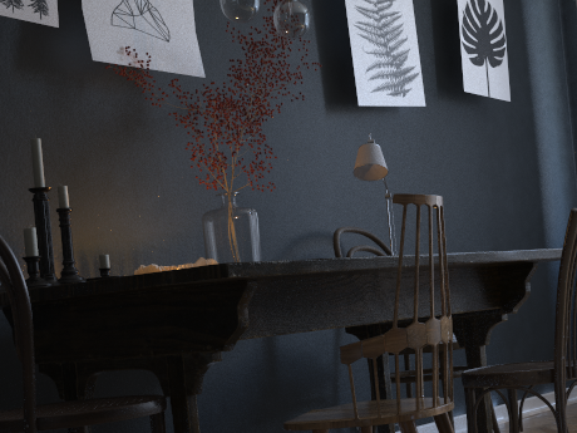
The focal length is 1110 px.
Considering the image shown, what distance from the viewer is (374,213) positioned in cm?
459

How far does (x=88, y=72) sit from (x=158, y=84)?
282 mm

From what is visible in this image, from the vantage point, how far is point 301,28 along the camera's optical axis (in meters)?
3.35

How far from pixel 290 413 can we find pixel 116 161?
44.8 inches

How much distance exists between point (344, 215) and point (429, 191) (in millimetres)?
614

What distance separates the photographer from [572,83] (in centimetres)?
595

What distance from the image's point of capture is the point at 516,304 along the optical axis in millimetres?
3338

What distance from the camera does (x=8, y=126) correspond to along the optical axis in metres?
3.37

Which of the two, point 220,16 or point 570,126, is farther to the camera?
point 570,126

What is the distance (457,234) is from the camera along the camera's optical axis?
5.02 meters

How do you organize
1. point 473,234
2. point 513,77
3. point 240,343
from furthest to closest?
point 513,77 > point 473,234 > point 240,343

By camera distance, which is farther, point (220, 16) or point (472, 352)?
point (220, 16)

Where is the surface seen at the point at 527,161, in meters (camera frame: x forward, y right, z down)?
(5.56, 1.21, -0.28)

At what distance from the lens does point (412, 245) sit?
4.75m

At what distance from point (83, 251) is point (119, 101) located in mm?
518

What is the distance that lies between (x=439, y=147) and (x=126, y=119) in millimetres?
1765

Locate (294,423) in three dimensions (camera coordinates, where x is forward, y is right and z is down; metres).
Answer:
(2.43, 0.01, 0.45)

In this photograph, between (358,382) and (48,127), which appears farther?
(358,382)

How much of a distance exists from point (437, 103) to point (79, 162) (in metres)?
2.01

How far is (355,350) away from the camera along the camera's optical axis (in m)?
2.36

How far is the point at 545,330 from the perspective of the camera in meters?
5.50

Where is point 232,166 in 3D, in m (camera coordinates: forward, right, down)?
(3.69, -0.18, -0.16)

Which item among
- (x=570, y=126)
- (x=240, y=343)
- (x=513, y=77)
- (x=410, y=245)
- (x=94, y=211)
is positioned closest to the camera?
(x=94, y=211)
